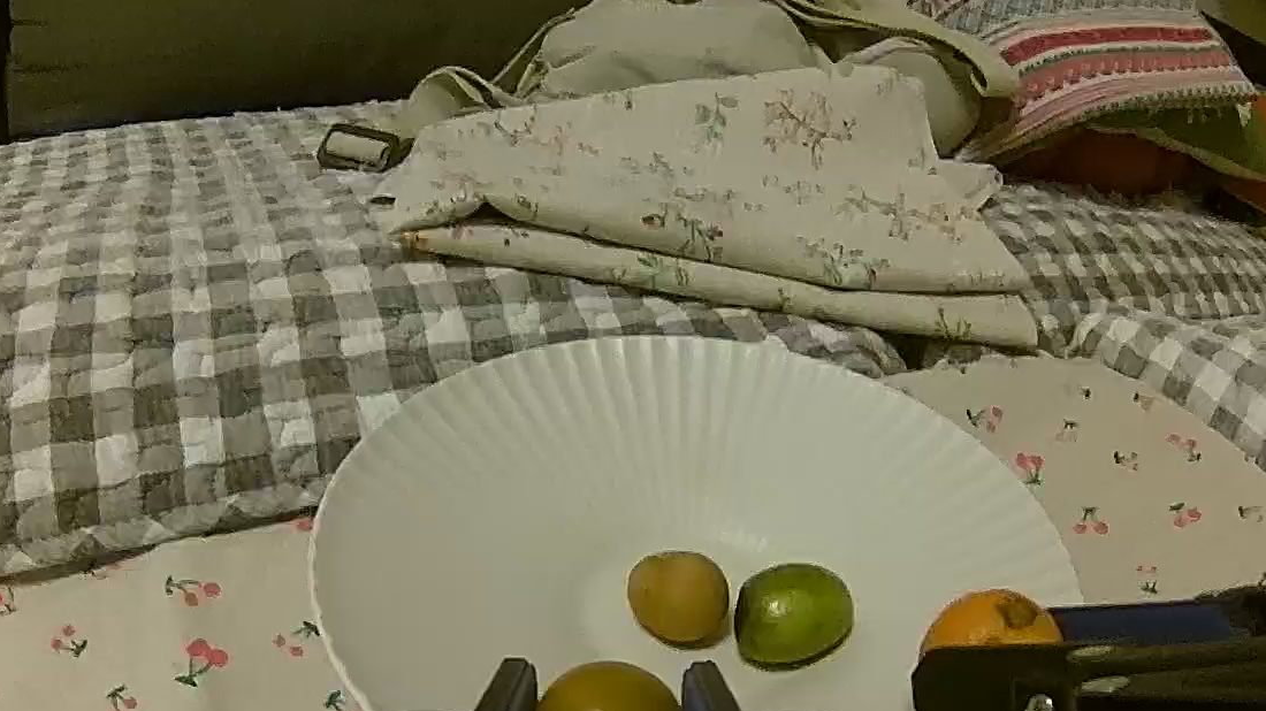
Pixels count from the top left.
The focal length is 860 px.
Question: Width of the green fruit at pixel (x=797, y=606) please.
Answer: Around 33 millimeters

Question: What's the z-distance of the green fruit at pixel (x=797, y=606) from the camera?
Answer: Around 225 millimeters

